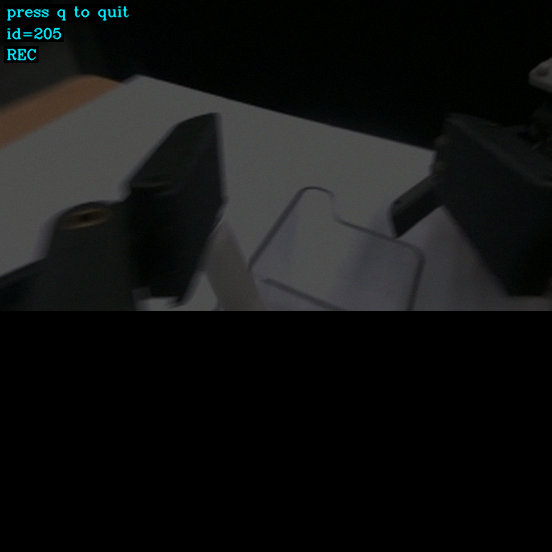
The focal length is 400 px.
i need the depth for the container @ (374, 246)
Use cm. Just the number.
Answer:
29.1
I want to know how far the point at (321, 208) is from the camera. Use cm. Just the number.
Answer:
32.4
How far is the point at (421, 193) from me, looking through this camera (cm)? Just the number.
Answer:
22.5
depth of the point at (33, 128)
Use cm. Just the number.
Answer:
42.8
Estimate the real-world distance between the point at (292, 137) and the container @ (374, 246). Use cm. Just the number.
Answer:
15.7
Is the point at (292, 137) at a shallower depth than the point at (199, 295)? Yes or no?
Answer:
no
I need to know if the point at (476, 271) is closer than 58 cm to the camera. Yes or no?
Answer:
yes
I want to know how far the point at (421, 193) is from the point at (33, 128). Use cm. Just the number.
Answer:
39.7
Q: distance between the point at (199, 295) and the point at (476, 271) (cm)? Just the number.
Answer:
19.2
